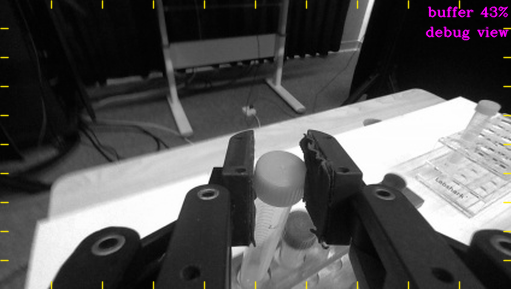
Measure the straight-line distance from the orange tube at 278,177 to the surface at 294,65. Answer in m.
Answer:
2.39 m
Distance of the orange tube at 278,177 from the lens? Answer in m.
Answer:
Roughly 0.09 m from the viewpoint.
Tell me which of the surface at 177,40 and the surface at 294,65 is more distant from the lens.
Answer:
The surface at 294,65 is farther.
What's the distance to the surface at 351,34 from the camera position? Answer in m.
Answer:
2.61 m.
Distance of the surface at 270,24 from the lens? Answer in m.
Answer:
That's 2.00 m.
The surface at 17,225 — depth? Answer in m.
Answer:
I'd estimate 0.98 m.
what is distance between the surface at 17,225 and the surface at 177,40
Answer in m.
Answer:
Estimated: 1.33 m.
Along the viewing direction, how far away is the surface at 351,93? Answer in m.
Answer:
Somewhere near 1.60 m.
